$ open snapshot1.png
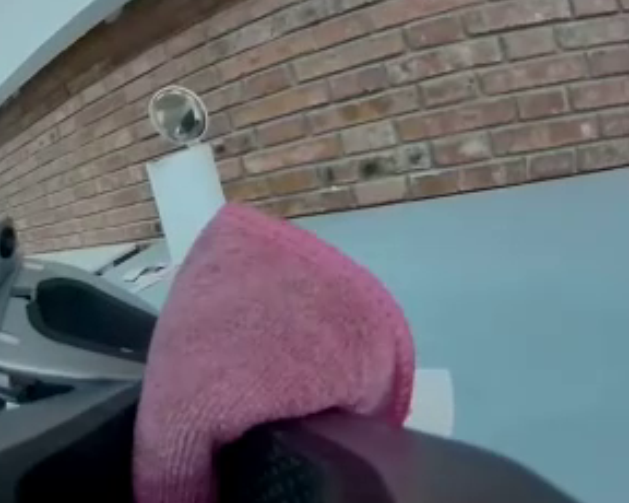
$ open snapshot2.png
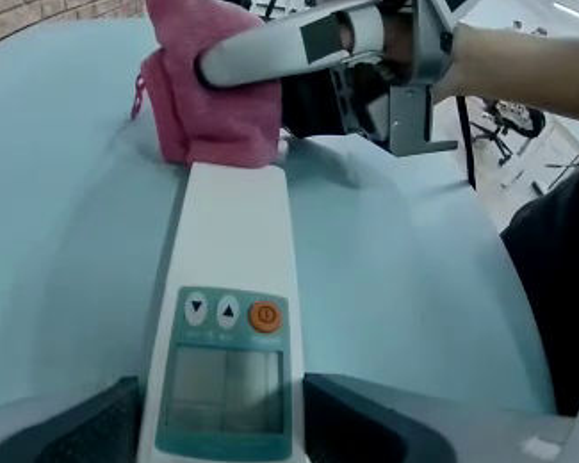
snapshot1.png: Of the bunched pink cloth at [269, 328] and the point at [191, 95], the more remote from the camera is the point at [191, 95].
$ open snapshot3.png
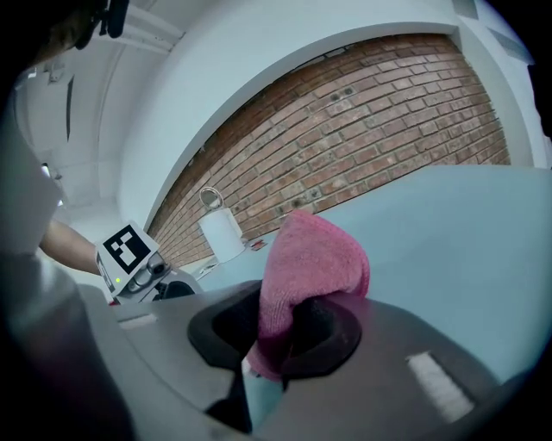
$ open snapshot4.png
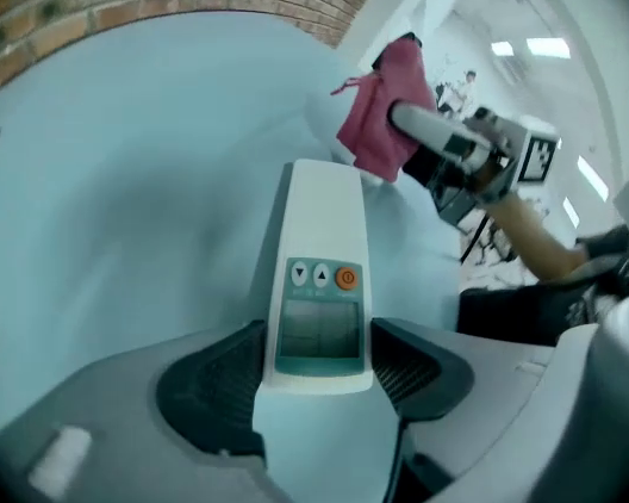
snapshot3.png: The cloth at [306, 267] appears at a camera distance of three inches.
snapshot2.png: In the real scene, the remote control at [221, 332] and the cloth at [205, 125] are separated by four inches, point to point.
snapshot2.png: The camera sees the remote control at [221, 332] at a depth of four inches.
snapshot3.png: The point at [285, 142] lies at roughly twenty-one inches from the camera.
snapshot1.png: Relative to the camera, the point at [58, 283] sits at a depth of six inches.
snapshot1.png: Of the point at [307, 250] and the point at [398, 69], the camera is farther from the point at [398, 69].
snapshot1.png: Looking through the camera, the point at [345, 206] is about twenty-nine inches away.
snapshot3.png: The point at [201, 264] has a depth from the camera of thirty inches.
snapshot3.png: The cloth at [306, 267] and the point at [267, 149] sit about twenty-four inches from each other.
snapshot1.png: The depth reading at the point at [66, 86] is thirty inches.
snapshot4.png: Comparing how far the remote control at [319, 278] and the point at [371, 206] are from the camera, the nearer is the remote control at [319, 278].
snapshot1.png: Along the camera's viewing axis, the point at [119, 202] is thirty-four inches out.
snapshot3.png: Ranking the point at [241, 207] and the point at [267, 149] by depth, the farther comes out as the point at [241, 207].
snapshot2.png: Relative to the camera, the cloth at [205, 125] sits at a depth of five inches.
